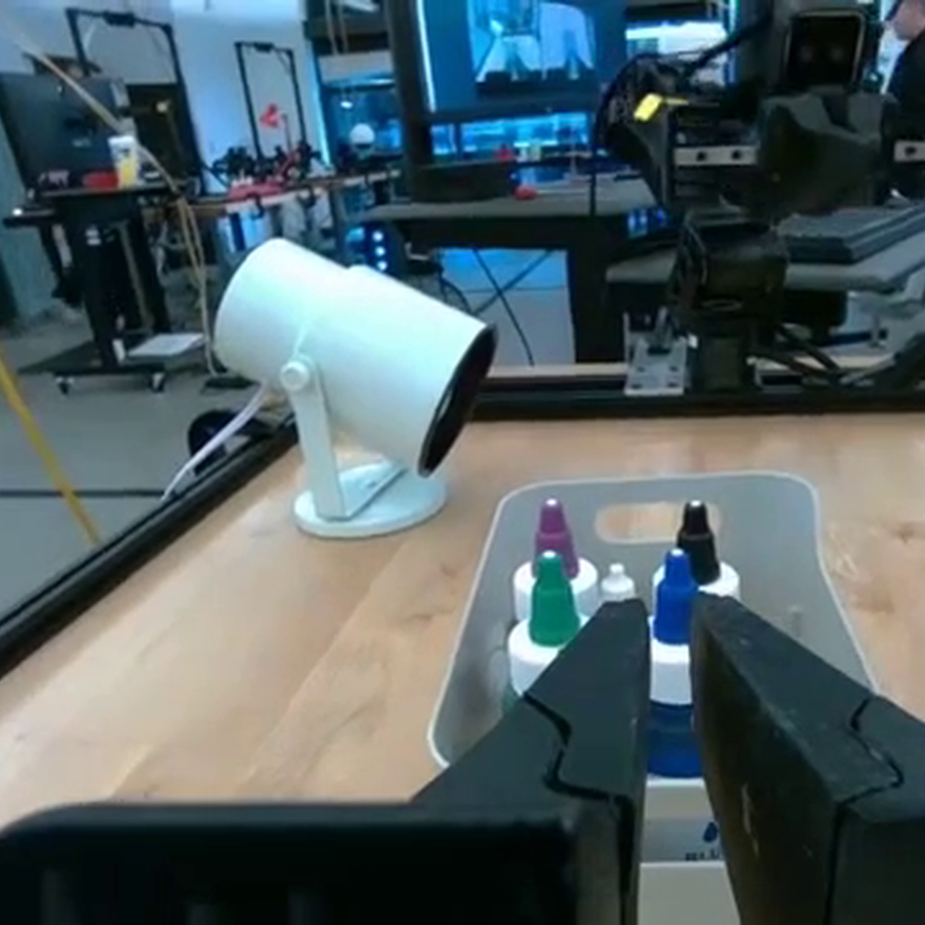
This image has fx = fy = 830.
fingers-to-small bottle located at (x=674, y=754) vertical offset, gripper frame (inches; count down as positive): 4
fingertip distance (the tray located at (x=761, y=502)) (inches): 11
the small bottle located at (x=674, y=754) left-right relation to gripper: right
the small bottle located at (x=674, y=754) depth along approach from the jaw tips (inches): 4
